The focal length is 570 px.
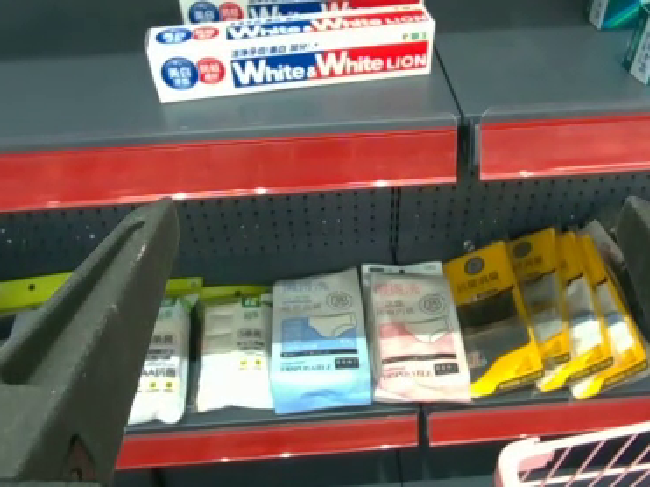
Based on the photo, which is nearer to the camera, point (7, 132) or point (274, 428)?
point (7, 132)

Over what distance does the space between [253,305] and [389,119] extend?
46.8 cm

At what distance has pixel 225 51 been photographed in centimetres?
40.5

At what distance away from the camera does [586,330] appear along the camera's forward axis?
706 millimetres

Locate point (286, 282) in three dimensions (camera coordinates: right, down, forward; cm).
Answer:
(-5.3, 5.4, 80.1)

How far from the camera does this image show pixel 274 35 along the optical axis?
15.90 inches

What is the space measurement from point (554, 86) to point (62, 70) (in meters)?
0.387

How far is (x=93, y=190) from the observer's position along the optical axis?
39.8 cm

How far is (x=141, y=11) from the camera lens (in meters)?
0.567

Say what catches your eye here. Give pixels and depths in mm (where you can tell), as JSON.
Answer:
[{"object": "hanging packets", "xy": [316, 340], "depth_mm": 725}, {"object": "pink wire cart", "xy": [615, 484]}]

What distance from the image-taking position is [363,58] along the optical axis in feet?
1.397

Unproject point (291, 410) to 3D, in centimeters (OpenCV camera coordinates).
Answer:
(-4.0, 20.0, 69.4)

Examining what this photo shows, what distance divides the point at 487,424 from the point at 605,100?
449 mm

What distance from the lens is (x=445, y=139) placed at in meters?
0.388

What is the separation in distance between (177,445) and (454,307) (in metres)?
0.389

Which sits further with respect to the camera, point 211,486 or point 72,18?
point 211,486

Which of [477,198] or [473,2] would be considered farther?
[477,198]

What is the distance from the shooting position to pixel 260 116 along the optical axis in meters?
0.403
